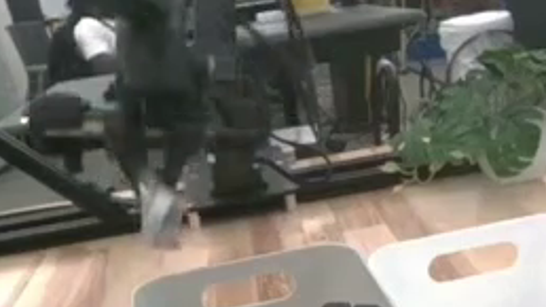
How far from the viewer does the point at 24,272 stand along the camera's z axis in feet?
2.30

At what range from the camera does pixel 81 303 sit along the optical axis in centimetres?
60.0

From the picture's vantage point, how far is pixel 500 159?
2.228 ft

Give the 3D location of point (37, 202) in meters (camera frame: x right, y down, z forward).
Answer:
(-0.295, 0.062, 0.866)

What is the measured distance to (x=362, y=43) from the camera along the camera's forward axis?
1272mm

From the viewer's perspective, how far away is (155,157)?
0.52m

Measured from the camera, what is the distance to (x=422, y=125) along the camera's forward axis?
0.71 meters

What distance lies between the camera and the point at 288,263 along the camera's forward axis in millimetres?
426

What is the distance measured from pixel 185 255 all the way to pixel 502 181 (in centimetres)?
33.0

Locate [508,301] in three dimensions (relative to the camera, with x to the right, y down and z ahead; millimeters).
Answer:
(148, 93, 423)

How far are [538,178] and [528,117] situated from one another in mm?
74

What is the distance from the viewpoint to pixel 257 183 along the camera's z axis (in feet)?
2.53

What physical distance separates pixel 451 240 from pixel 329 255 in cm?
7.5

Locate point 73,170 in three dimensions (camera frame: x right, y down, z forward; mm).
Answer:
(-227, 20, 789)

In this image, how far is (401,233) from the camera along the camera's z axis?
0.63 meters

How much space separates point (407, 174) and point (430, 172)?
0.04 meters

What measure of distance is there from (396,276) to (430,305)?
0.03 meters
